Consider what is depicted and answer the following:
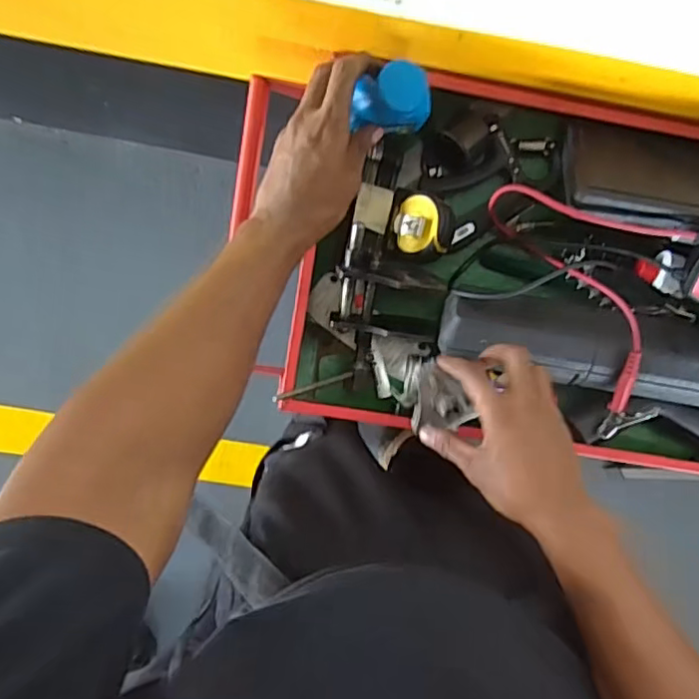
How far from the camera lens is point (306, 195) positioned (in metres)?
0.49

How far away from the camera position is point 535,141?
622 mm

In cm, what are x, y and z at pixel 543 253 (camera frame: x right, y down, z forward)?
(20.9, -10.2, 64.2)

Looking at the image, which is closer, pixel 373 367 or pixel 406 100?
pixel 406 100

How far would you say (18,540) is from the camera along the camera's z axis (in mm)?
243

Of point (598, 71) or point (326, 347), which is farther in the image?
point (326, 347)

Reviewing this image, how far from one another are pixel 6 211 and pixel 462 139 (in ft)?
4.02

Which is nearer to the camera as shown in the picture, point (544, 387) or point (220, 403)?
point (220, 403)

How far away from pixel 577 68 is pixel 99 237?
121.6 cm

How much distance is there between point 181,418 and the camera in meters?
0.34

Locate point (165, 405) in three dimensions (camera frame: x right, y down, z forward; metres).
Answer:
(-0.095, 0.030, 0.327)

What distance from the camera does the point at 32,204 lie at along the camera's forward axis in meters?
1.45

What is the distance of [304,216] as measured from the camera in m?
0.48

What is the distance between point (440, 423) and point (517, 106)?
0.33m

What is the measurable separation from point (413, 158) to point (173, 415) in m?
0.42

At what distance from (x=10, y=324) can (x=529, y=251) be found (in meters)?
1.34

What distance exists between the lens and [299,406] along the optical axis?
0.62m

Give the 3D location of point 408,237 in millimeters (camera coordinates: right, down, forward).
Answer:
(60, -111, 613)

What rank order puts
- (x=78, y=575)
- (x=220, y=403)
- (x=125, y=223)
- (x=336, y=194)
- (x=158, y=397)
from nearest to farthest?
1. (x=78, y=575)
2. (x=158, y=397)
3. (x=220, y=403)
4. (x=336, y=194)
5. (x=125, y=223)

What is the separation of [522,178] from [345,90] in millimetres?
229

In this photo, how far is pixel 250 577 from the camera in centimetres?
42.7

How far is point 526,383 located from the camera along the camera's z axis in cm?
50.2

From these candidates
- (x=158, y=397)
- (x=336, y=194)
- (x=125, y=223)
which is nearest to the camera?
(x=158, y=397)
